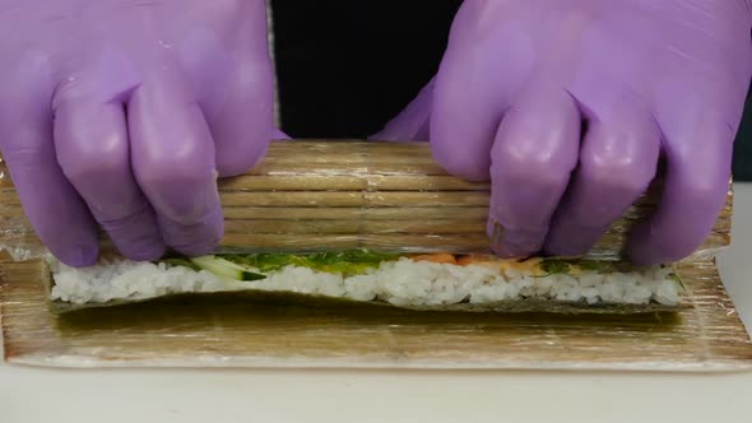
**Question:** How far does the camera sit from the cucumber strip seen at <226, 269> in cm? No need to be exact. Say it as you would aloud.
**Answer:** Forty-six centimetres

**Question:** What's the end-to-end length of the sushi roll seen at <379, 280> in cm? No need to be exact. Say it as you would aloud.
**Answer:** Nineteen centimetres

